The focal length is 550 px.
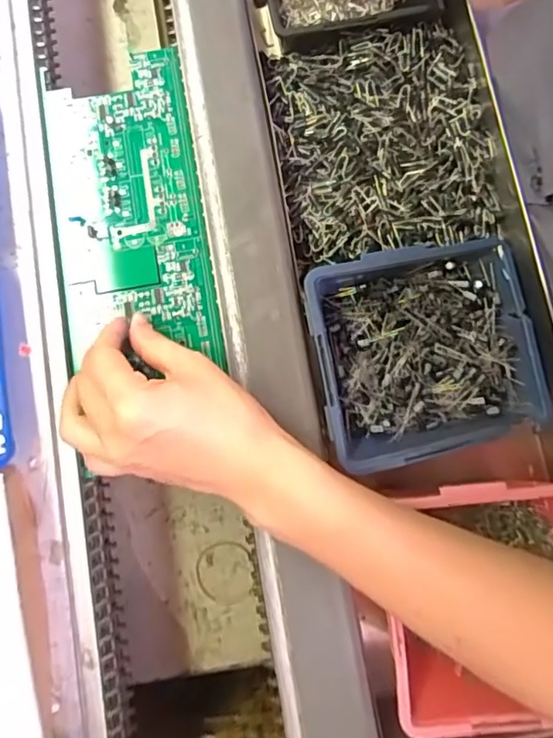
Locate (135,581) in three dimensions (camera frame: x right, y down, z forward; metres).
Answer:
(-0.111, 0.146, 0.468)

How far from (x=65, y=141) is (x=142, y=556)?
1.037 feet

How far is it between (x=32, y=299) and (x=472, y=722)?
13.21 inches

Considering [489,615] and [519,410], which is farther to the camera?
[519,410]

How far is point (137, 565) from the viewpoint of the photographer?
0.467 m

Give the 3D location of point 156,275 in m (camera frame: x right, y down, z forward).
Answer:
(-0.079, -0.064, 0.344)

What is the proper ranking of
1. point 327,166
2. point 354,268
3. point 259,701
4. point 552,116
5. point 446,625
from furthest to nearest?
point 259,701 → point 327,166 → point 354,268 → point 446,625 → point 552,116

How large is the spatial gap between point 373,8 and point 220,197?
0.187 meters

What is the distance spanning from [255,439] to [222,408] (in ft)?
0.073

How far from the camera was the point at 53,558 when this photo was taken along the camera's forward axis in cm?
34.9

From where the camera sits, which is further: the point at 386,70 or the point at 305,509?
the point at 386,70

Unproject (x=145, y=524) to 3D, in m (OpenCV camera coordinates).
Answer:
(-0.104, 0.106, 0.465)

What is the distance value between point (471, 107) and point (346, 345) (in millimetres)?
185

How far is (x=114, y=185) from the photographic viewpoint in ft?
1.094

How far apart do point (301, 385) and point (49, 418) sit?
151 millimetres

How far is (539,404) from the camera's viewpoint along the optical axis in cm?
37.7

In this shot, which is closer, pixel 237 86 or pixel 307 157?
pixel 237 86

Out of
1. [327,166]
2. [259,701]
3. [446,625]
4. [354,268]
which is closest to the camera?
[446,625]

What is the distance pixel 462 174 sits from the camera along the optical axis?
0.372m

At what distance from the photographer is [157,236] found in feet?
1.119

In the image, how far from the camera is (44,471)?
0.342 meters

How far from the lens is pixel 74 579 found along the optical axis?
0.359 metres

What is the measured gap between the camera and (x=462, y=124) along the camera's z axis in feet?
1.180
